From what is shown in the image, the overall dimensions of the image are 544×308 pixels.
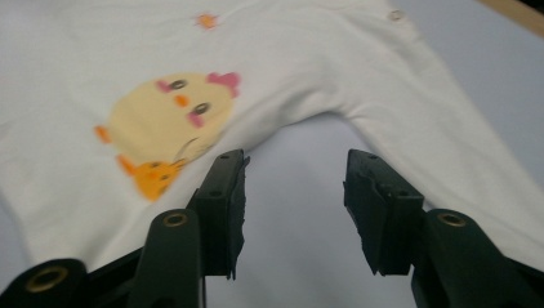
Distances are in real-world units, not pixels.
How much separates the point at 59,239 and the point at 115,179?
4.2cm

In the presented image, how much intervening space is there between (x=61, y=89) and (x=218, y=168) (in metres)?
0.185

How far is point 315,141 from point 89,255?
0.157m

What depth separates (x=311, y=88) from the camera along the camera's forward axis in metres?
0.226

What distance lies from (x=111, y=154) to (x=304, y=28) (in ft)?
0.641

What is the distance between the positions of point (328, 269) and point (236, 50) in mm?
185

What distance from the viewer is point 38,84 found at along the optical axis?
202mm

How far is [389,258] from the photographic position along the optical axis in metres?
0.073

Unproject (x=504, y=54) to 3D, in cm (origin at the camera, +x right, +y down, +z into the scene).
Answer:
(24.2, -10.3, 28.9)

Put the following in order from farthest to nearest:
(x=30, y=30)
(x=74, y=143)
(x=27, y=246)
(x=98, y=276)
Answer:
(x=30, y=30)
(x=74, y=143)
(x=27, y=246)
(x=98, y=276)

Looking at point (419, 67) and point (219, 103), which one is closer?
point (219, 103)

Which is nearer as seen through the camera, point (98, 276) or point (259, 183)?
point (98, 276)

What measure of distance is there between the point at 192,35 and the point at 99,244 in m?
0.179

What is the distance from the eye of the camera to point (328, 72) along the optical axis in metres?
0.238

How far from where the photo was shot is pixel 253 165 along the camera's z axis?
190 millimetres

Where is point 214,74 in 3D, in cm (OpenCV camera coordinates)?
(-4.6, -6.4, 22.5)

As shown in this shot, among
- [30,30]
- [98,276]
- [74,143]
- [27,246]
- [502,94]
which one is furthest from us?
[502,94]

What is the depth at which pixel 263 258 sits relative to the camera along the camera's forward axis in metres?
0.164

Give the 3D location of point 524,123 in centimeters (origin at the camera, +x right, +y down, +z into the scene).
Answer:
(22.2, -2.7, 24.5)

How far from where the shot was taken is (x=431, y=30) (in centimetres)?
29.3

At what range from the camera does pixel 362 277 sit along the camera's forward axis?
16.5cm

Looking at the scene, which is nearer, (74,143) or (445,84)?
(74,143)

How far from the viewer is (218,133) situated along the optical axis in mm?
200
